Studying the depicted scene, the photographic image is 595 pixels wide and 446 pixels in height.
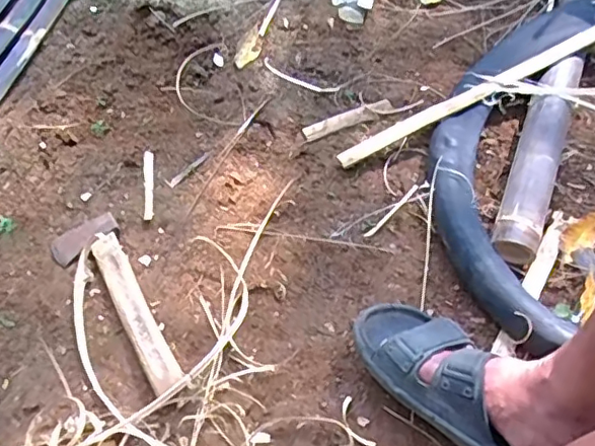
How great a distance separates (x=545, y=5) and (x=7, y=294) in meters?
0.950

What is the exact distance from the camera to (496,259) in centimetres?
74.4

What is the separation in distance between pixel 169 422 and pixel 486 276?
415mm

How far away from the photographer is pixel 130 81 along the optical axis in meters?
0.959

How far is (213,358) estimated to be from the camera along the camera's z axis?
0.713 metres

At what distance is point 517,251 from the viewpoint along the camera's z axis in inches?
30.07

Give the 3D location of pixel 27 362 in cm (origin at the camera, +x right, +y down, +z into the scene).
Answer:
(-32.6, 16.8, 71.8)

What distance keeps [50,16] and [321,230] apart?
2.025 ft

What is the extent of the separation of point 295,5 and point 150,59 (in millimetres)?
264

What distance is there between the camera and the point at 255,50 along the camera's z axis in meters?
0.981

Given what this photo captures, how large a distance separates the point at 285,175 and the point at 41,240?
34.8 cm

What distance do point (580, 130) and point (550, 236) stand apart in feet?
0.710

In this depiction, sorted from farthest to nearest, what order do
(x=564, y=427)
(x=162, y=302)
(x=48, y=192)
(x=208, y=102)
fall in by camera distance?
1. (x=208, y=102)
2. (x=48, y=192)
3. (x=162, y=302)
4. (x=564, y=427)

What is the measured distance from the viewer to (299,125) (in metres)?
0.913

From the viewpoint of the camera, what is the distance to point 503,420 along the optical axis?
0.595 m

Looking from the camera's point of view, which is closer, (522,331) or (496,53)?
(522,331)

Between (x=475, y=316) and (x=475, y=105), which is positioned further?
(x=475, y=105)

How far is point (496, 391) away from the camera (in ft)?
1.965

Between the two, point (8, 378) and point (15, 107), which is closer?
point (8, 378)

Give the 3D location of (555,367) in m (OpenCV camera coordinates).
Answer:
(0.242, 0.135, 0.557)

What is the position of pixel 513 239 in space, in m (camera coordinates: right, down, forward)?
(0.274, 0.021, 0.754)

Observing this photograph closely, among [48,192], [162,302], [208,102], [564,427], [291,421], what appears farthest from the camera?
[208,102]

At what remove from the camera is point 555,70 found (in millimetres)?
877
